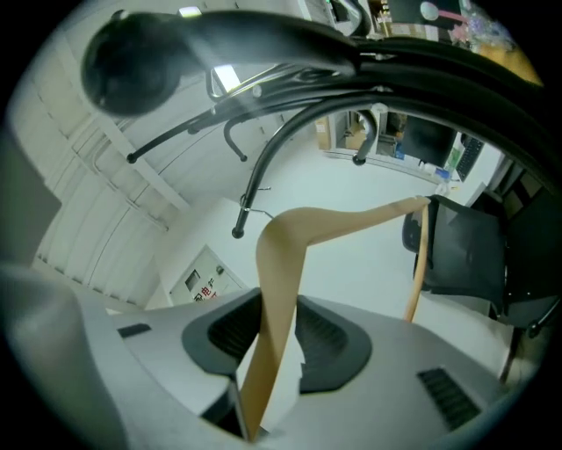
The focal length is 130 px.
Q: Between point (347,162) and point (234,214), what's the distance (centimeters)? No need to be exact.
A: 127 centimetres
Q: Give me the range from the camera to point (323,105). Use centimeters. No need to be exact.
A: 9 centimetres
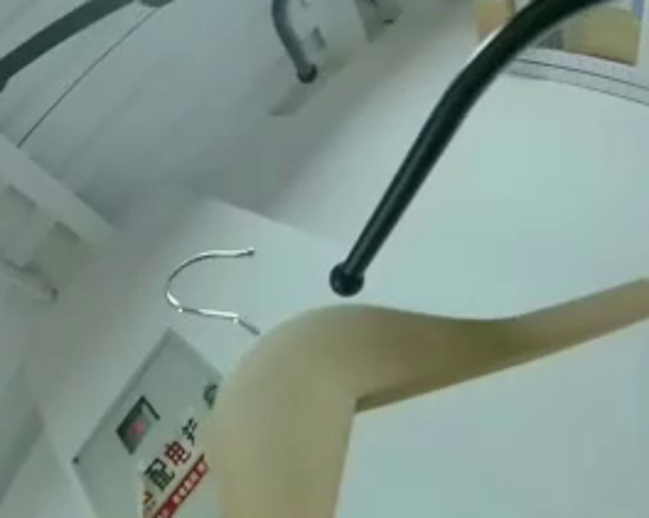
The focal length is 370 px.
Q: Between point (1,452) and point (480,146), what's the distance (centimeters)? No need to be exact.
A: 240 centimetres
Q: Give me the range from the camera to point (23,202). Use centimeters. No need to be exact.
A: 116 centimetres
